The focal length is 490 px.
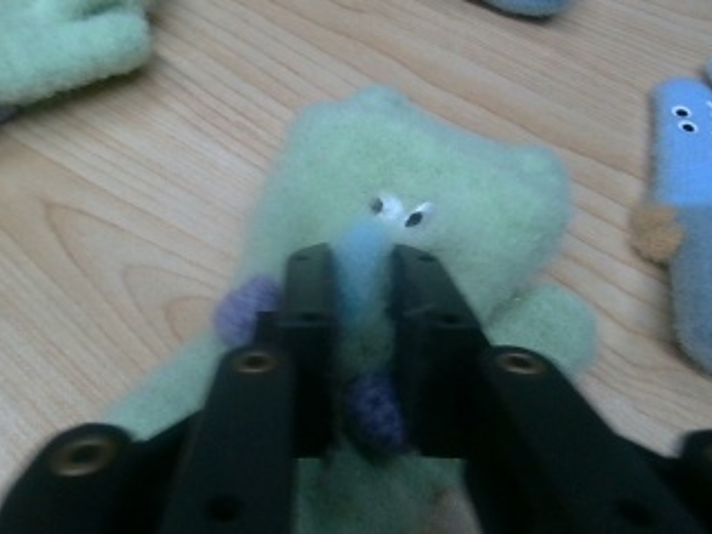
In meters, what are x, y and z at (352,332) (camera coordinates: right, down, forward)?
(-0.001, 0.011, 0.085)

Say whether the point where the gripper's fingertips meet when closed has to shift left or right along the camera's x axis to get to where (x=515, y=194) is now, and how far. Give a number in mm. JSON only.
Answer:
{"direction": "right", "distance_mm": 32}

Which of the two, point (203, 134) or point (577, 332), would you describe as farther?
point (203, 134)

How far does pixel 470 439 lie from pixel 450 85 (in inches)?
5.16

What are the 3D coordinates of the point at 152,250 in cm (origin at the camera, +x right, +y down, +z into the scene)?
(-5.3, -0.4, 12.1)

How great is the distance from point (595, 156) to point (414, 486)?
0.123 meters

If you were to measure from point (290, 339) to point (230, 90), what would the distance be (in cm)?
11.5

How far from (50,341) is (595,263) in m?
0.140

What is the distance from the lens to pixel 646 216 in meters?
0.143

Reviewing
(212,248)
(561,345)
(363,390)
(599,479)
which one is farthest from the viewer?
(212,248)

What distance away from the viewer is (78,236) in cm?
12.0

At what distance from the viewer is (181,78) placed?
15.4cm

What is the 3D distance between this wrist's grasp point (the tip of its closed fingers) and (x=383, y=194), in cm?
2.7

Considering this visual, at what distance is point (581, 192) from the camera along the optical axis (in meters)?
0.149

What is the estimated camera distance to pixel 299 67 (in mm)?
162

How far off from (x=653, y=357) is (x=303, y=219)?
0.306 feet

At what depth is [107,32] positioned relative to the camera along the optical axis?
133 mm

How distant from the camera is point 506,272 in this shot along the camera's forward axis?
0.093 meters

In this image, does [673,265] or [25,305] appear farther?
[673,265]

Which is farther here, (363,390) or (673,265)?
(673,265)

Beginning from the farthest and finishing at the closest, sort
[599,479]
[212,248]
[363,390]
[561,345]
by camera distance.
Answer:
[212,248] > [561,345] > [363,390] > [599,479]

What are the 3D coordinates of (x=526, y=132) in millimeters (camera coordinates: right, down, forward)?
(54, -43, 160)

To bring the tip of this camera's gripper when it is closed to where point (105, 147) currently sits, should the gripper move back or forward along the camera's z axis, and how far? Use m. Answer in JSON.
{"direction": "forward", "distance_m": 0.023}

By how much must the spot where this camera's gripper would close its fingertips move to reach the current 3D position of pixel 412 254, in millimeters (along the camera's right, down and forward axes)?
(12, -9, -26)

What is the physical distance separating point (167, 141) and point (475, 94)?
3.98 inches

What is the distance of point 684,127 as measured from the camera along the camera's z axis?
0.159 meters

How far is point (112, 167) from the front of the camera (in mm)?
133
